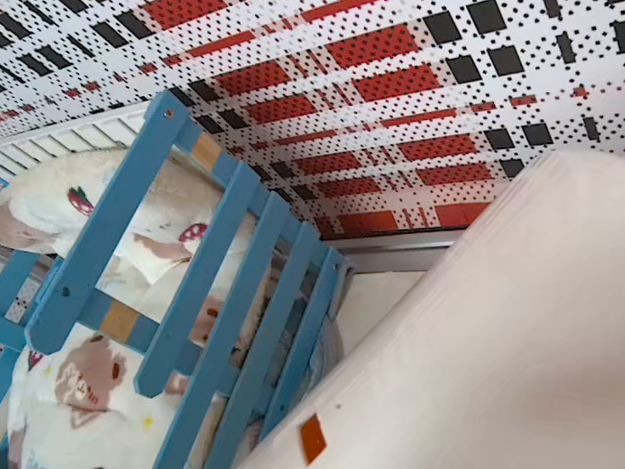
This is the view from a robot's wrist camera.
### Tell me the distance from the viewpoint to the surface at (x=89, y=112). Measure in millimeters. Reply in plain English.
I'd estimate 599 millimeters.

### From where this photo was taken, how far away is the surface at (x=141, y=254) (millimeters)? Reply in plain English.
542 millimeters from the camera.

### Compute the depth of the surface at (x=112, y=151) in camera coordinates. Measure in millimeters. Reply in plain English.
Roughly 443 millimeters from the viewpoint.

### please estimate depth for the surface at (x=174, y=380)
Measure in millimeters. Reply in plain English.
I'd say 445 millimeters.

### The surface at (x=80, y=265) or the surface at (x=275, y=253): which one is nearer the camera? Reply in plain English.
The surface at (x=80, y=265) is the nearer one.

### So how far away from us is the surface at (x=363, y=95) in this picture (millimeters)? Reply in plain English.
About 438 millimeters from the camera.

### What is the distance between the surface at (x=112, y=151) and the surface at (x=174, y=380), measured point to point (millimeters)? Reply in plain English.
Roughly 160 millimeters.

